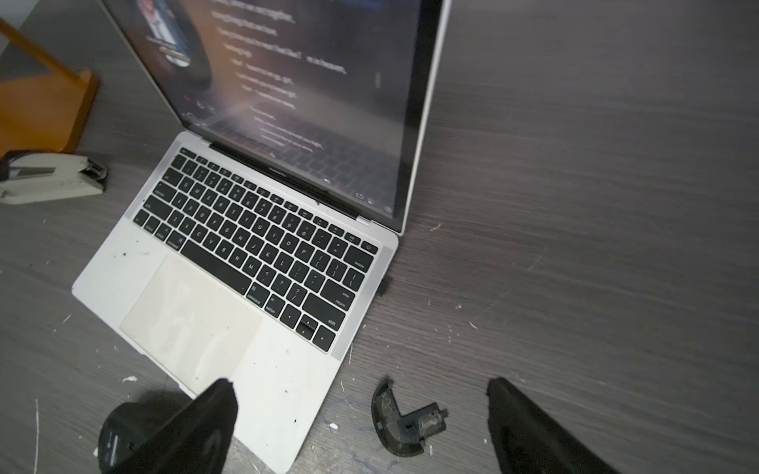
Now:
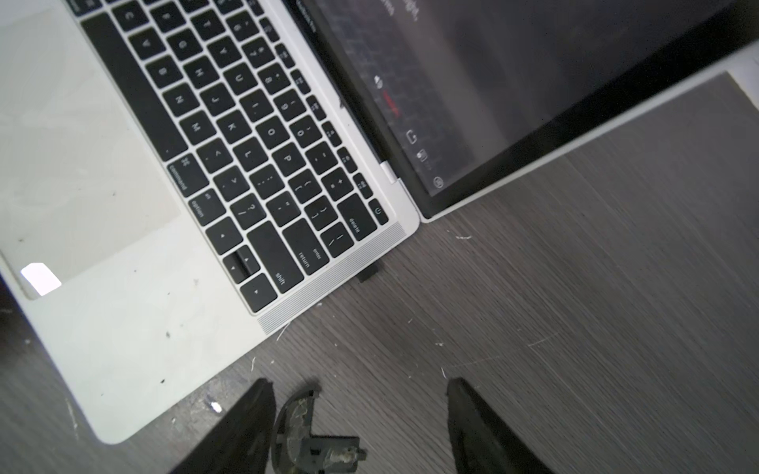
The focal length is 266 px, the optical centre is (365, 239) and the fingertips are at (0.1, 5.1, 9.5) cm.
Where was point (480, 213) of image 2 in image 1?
[438, 205]
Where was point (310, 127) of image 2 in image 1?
[307, 226]
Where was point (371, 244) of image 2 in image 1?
[374, 269]
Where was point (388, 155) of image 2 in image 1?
[358, 212]
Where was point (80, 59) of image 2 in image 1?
[186, 270]
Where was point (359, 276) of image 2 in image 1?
[378, 294]
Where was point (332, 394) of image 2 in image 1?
[402, 381]
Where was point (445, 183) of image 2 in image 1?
[392, 204]
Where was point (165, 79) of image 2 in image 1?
[226, 253]
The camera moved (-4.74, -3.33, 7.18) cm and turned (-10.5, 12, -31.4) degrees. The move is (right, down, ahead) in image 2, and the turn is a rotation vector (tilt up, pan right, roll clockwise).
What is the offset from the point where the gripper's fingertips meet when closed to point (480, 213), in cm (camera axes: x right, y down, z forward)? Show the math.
In image 1: (438, 205)
Lens distortion: small
Without the rotation = (438, 205) rotated by (10.5, -12, 31.4) degrees = (404, 187)
Shift in x = 404 - 480 = -76 px
Pixels from centre = 404 - 365 = 39 px
Depth = (focal length · move right - pixels from centre · move ahead) / shift = (266 · (-4.74) - 39 · 7.18) / (-76) = (-1260.84 - 280.02) / (-76) = -1540.86 / (-76) = 20.3 cm
Right of the camera ≈ 8.8 cm
Down from the camera ≈ -1.8 cm
Offset = (right, down, depth) - fingertips = (8.8, -1.8, 20.3) - (0.1, 5.1, 9.5) = (8.7, -6.9, 10.8) cm
Between the fingers? no
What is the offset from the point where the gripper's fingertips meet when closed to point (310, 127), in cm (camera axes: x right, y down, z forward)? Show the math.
In image 1: (307, 226)
Lens distortion: small
Without the rotation = (307, 226) rotated by (10.5, -12, 31.4) degrees = (276, 128)
Shift in x = 276 - 310 = -34 px
Pixels from centre = 276 - 365 = -89 px
Depth = (focal length · move right - pixels from centre · move ahead) / shift = (266 · (-4.74) - (-89) · 7.18) / (-34) = (-1260.84 - (-639.02)) / (-34) = -621.82 / (-34) = 18.3 cm
Right of the camera ≈ -3.8 cm
Down from the camera ≈ -7.2 cm
Offset = (right, down, depth) - fingertips = (-3.8, -7.2, 18.3) - (0.1, 5.1, 9.5) = (-3.9, -12.3, 8.8) cm
Between the fingers? no
